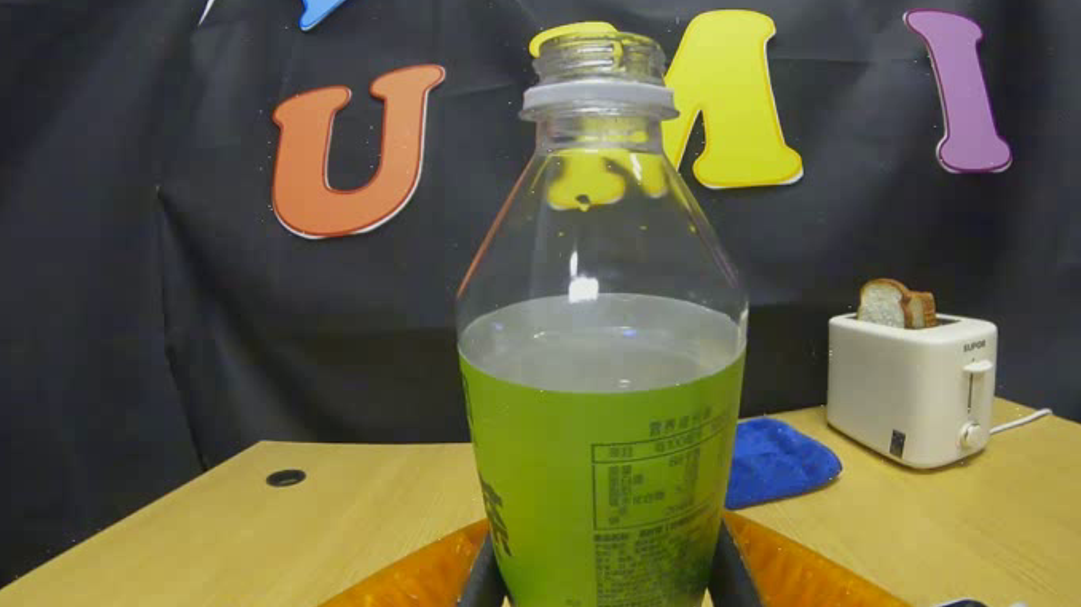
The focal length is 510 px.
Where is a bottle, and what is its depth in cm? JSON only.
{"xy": [601, 298], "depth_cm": 8.7}
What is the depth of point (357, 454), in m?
0.574
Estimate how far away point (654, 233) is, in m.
0.091
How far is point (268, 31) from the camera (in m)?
0.625
